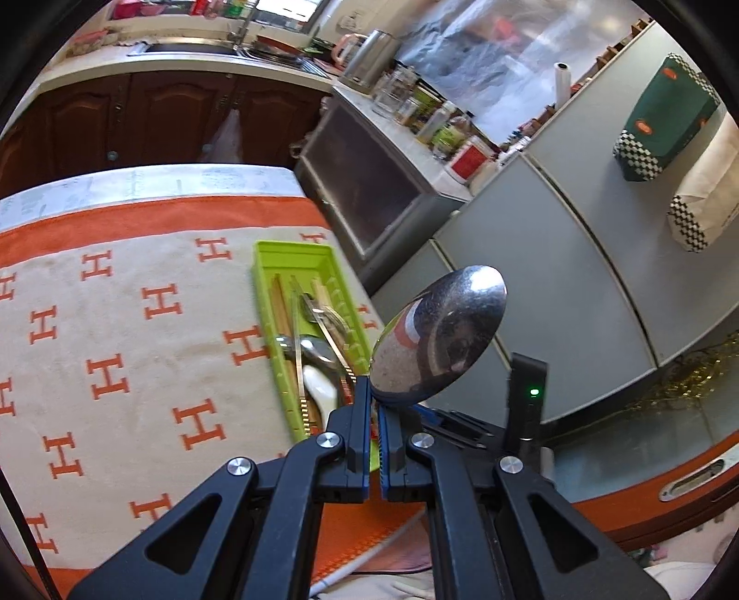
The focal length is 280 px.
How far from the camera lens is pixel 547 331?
53.9 cm

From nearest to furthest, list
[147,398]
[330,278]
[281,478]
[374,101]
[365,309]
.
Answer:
[281,478] < [147,398] < [330,278] < [365,309] < [374,101]

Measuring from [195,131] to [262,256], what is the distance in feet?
2.522

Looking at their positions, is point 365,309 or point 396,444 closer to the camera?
point 396,444

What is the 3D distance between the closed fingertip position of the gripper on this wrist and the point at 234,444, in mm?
201

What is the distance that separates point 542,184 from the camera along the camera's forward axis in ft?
1.557

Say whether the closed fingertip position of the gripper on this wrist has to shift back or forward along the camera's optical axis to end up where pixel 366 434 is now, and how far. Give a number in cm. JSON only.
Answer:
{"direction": "back", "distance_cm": 4.7}

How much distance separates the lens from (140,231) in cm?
28.7

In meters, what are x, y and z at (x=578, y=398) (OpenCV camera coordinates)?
(0.479, 0.194, 0.495)

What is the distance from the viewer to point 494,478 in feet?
0.209

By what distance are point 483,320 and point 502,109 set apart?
1.030 m

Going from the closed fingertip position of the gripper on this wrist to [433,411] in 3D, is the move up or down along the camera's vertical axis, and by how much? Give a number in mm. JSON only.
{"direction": "down", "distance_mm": 63}

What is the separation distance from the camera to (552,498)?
4.9 centimetres

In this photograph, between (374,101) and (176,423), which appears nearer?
(176,423)

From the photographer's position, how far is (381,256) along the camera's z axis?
2.733ft

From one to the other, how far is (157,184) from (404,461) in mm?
515

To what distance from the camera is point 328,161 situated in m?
0.901

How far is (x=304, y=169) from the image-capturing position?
1.017 metres

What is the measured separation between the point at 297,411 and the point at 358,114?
872 millimetres

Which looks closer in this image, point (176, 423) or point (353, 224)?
point (176, 423)

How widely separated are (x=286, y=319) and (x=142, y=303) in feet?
0.609

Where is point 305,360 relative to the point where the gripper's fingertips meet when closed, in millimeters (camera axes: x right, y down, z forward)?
(-73, 20, 195)

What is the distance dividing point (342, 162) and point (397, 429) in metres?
0.948

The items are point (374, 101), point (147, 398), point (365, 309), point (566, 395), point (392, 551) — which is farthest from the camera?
point (374, 101)

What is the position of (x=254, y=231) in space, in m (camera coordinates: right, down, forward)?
(-0.173, -0.124, 0.397)

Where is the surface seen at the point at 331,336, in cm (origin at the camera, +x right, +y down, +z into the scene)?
(-4.5, 2.9, 35.8)

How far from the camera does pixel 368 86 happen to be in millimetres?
883
